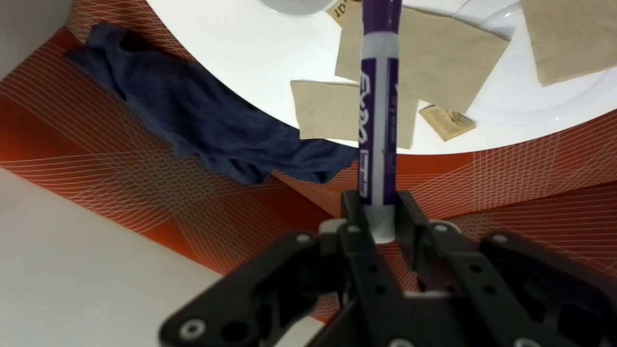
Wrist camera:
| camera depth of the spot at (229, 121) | 91.6 cm |
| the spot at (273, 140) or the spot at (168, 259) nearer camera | The spot at (273, 140) |
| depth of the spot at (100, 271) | 99.3 cm |
